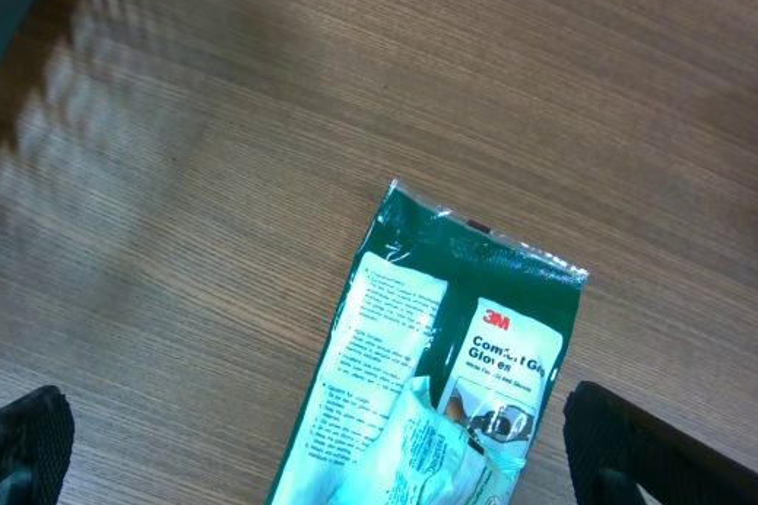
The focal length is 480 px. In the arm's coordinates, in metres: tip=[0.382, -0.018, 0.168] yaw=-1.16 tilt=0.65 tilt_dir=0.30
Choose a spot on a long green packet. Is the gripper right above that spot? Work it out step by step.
Long green packet: at (459, 302)
Spot straight below the gripper: (289, 363)
Gap right in the image ~ 0.096 m
Gap up in the image ~ 0.035 m
Image right, in the arm's axes = (cos(yaw), sin(yaw)) = (cos(-1.16), sin(-1.16)) = (0.399, -0.917)
Image up, in the arm's axes = (-sin(yaw), cos(yaw)) = (0.917, 0.399)
Move = gap right * image right + gap up * image up = 0.096 * (0.399, -0.917) + 0.035 * (0.917, 0.399) = (0.070, -0.074) m
New position = tip + move = (0.382, -0.018) + (0.070, -0.074) = (0.452, -0.092) m
Length of the move = sqrt(0.070**2 + (-0.074)**2) = 0.102 m
Lined up (within 0.02 m)? 0.102 >= 0.02, so no
